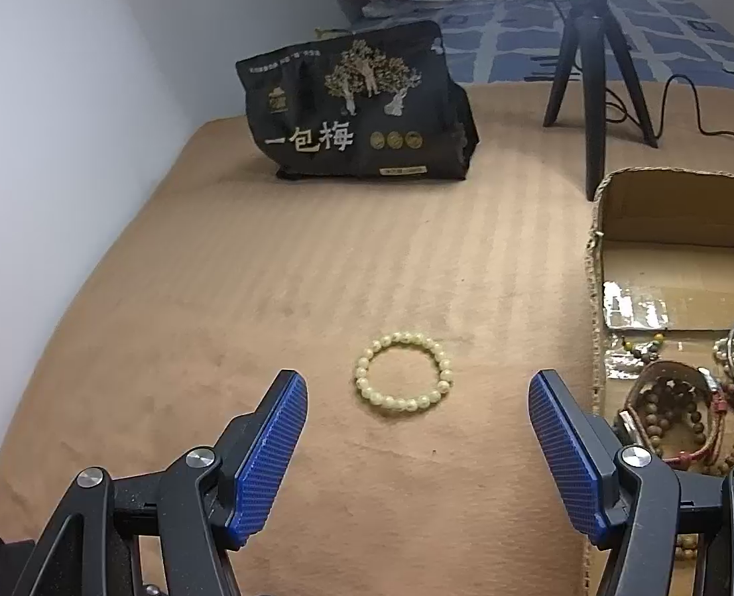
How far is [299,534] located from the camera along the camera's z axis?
0.687ft

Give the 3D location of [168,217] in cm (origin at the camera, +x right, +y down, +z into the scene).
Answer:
(-26.8, -10.1, 49.3)

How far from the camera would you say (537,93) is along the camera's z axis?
420 mm

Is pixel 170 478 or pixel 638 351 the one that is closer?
pixel 170 478

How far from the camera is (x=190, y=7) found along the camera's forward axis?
539 mm

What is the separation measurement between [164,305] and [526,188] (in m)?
0.364

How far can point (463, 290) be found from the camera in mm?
280

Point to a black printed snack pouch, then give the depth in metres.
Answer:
(360,108), 0.354 metres

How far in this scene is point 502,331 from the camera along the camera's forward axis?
249 millimetres

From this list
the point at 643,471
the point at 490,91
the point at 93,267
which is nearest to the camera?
the point at 643,471

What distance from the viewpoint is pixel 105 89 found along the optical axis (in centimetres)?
45.3

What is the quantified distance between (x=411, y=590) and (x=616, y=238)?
0.857 feet

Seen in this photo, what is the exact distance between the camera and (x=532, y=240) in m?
0.288

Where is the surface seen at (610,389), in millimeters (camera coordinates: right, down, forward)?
(134, 54, 195)

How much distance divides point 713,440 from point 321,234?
0.335 m

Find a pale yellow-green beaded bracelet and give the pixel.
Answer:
[404, 373]

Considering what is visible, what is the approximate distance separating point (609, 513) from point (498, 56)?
2.251ft

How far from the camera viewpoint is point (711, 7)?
0.768m

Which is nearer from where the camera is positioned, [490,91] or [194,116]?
[490,91]

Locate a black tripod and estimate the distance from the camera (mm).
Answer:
(592,55), 242 mm
